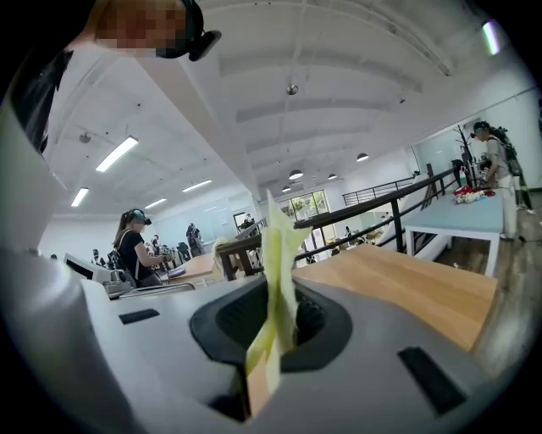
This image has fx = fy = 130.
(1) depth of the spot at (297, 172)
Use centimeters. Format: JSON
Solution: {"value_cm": 384.9}
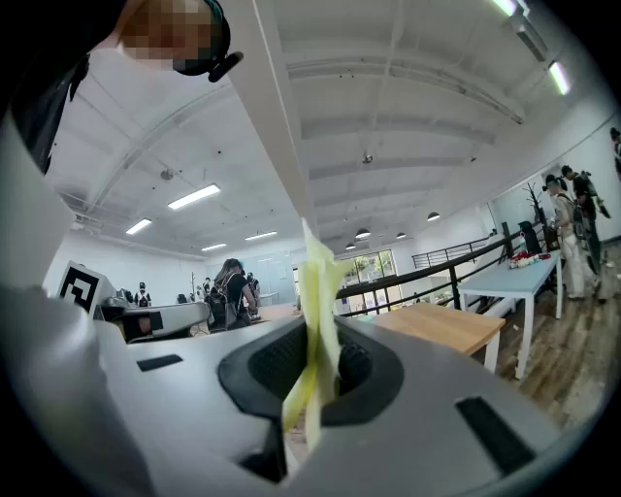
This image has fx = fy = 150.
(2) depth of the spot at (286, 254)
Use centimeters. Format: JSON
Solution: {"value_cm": 544.8}
